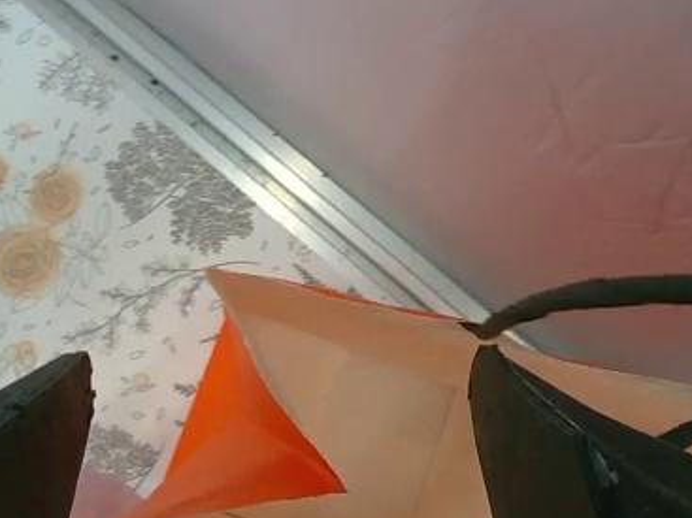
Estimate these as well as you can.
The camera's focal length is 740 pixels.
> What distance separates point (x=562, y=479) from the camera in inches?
4.1
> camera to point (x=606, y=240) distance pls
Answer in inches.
11.6
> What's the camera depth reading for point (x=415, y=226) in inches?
16.5
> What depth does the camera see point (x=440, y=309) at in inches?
17.2
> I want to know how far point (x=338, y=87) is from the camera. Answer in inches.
13.3
